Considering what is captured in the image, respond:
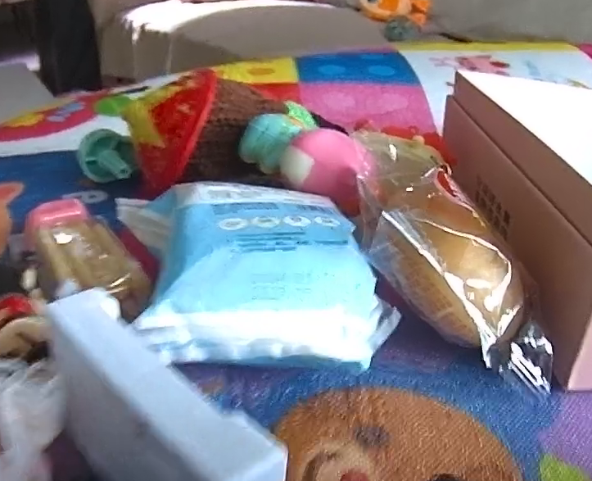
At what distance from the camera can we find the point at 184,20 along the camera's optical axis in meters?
1.557

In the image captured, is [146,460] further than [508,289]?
No

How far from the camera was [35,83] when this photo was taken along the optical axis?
3.668ft

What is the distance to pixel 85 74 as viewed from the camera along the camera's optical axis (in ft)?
7.073

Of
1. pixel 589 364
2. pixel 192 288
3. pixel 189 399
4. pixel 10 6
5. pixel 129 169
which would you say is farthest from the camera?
pixel 10 6

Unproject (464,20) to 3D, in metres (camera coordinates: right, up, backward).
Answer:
(0.419, 0.560, -1.433)

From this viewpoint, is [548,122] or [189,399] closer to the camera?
[189,399]

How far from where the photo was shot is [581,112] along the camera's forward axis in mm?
341

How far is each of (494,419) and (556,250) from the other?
0.213 feet

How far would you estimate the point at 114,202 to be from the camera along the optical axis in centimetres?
31.2

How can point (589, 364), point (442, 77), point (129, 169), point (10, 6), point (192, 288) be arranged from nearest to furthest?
point (192, 288)
point (589, 364)
point (129, 169)
point (442, 77)
point (10, 6)

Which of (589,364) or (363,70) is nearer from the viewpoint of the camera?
(589,364)

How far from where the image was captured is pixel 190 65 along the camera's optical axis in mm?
1429

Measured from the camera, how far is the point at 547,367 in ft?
0.633

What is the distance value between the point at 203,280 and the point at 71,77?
7.386 ft

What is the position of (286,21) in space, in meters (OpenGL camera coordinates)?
(-0.018, 0.538, -1.441)

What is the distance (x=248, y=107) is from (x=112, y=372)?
0.634 feet

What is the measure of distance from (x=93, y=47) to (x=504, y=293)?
87.37 inches

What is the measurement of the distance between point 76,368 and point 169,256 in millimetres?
55

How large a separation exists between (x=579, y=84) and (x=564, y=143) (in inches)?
7.58

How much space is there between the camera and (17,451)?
0.121 m

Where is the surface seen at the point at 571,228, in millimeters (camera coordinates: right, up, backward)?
(94, 7, -196)

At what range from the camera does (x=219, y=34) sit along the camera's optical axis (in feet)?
4.513
